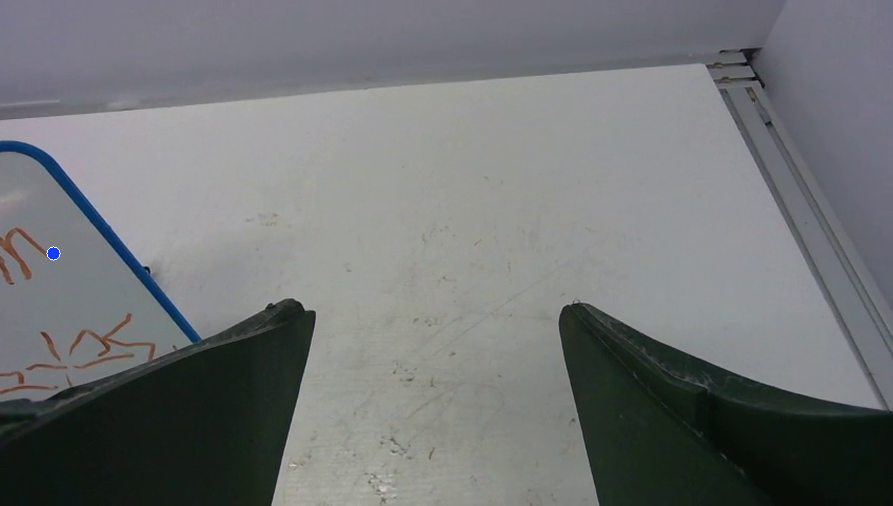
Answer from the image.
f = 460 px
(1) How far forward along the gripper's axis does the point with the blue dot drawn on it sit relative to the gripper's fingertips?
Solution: 0.103 m
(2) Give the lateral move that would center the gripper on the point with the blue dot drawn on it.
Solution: 0.245 m left
